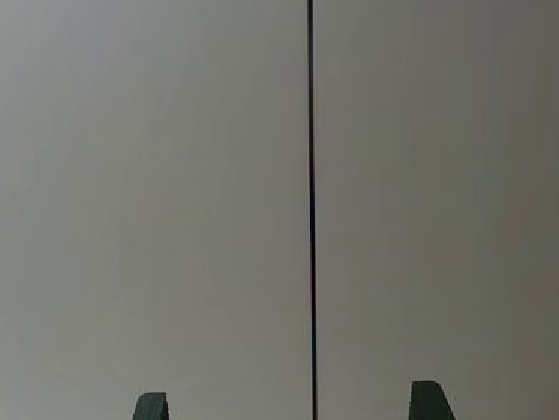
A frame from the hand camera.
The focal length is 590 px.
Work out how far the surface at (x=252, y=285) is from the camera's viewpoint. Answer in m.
0.509
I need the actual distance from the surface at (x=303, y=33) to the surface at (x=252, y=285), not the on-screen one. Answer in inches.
8.4
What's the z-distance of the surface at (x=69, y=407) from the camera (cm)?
52.6
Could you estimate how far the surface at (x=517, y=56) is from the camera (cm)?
47.5
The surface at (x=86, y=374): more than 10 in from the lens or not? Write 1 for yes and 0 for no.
1
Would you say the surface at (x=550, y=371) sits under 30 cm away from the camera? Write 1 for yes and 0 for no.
0
